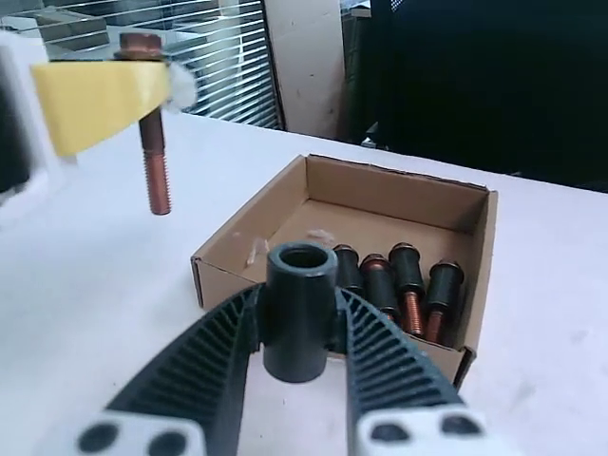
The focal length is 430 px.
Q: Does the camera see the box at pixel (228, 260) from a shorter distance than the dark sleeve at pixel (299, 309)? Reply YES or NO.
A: NO.
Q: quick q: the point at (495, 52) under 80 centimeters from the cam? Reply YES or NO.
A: YES.
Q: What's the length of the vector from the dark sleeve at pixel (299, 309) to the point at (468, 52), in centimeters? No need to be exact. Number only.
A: 57
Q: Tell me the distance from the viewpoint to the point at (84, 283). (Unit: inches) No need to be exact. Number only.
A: 11
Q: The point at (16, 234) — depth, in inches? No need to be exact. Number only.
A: 13
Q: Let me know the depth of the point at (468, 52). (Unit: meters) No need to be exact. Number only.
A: 0.58
